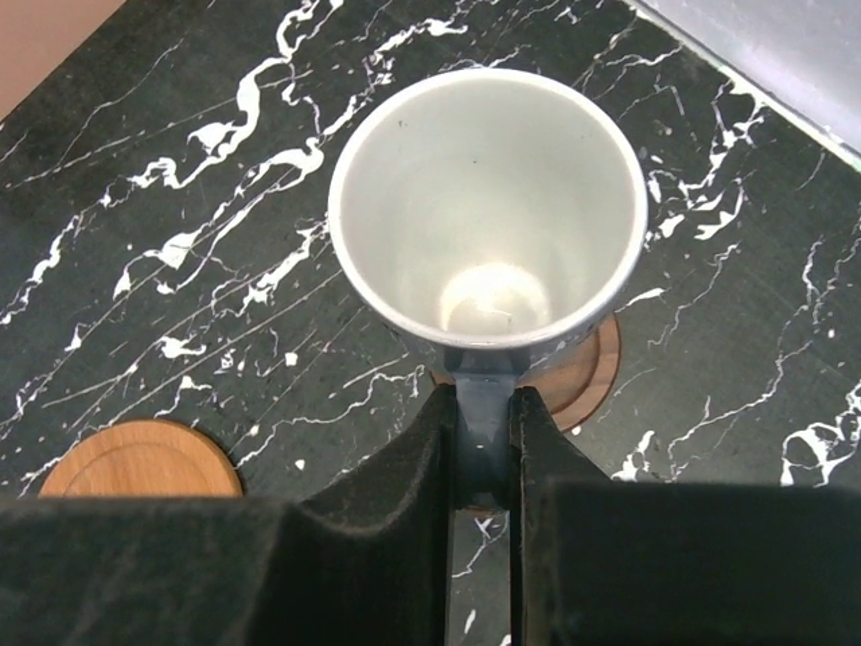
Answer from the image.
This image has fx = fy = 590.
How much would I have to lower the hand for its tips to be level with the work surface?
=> 12.2 cm.
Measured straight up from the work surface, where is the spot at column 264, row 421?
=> 0.0 cm.
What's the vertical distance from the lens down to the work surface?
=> 27.2 cm.
